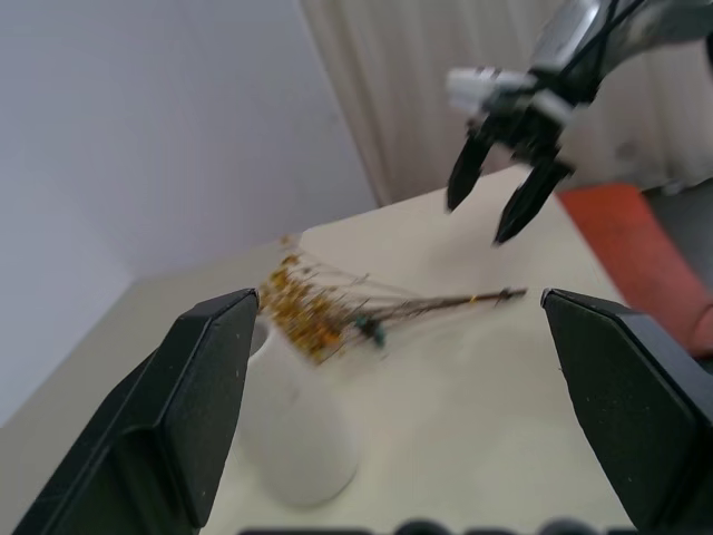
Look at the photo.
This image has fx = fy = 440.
From the lens, the spot at column 264, row 322 is about 31.5 cm away.
The spot at column 596, row 410 has a depth from the camera of 8.3 cm.
The actual distance between the spot at column 138, row 390 and the spot at column 194, row 428 is close to 1.0 cm.
From the lens, the spot at column 585, row 379 is about 8.7 cm away.
The range offset of the spot at column 105, row 64 beyond the spot at column 273, row 441 is 60.6 cm.
Measured from the camera, the spot at column 138, row 390 is 6.5 cm away.
